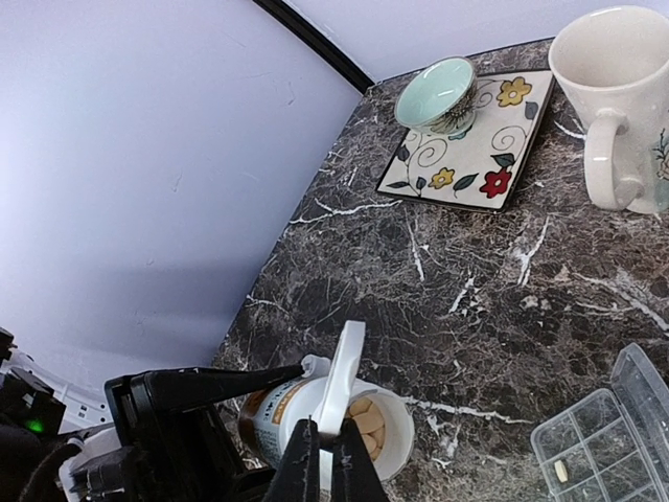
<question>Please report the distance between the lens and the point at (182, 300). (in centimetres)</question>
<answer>Approximately 64.3 centimetres.</answer>
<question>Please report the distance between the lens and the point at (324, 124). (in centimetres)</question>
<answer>Approximately 74.6 centimetres.</answer>
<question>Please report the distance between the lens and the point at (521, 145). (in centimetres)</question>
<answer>Approximately 32.2 centimetres.</answer>
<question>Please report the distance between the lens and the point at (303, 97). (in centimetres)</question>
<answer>Approximately 71.3 centimetres.</answer>
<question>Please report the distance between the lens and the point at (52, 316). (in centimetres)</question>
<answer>Approximately 51.6 centimetres.</answer>
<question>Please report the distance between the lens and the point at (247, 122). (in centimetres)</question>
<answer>Approximately 66.0 centimetres.</answer>
